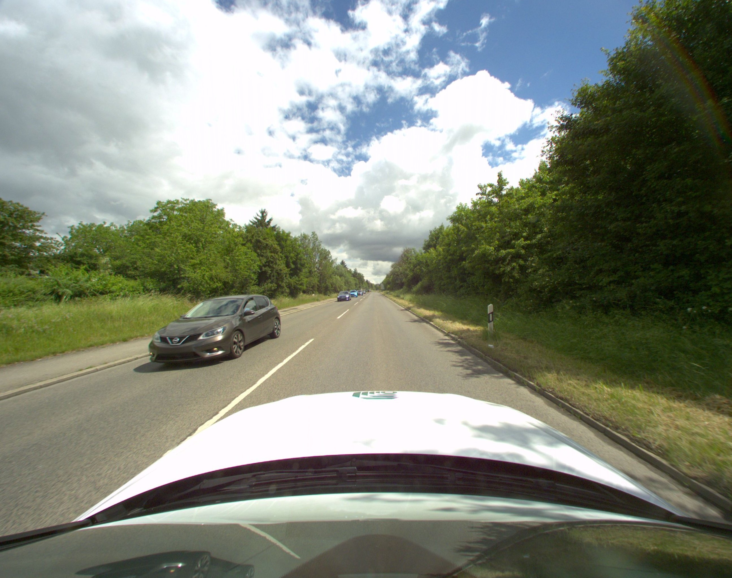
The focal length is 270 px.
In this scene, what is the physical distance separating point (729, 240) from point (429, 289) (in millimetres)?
31212

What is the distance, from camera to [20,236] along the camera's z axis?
17.3 meters

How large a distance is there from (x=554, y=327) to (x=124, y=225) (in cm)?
5698

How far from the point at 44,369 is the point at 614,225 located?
13784mm

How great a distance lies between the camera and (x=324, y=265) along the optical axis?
6325 centimetres

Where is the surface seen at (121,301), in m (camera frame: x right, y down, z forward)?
(-14.43, 0.80, 15.80)

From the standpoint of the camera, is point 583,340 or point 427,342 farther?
point 427,342

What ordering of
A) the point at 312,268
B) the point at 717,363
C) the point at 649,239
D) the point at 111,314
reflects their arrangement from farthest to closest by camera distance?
the point at 312,268 → the point at 111,314 → the point at 649,239 → the point at 717,363

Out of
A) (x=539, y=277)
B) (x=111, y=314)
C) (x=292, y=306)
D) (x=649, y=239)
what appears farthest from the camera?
(x=292, y=306)

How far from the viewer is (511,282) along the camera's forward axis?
13312 millimetres

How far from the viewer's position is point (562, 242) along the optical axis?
407 inches

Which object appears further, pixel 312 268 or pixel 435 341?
pixel 312 268

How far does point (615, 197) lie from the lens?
7312mm

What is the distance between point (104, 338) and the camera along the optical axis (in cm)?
1044

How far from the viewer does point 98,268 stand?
1086 inches

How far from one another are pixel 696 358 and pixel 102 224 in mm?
59787

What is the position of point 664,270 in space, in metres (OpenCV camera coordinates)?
(7.13, -0.40, 6.66)

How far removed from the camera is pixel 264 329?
26.7 feet

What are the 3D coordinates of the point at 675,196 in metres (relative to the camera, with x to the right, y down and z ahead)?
(6.53, -1.92, 5.88)

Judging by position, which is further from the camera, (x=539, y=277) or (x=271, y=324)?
(x=539, y=277)

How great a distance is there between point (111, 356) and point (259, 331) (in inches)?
147

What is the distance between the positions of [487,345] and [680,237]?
4917 millimetres

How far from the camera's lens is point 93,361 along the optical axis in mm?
6720
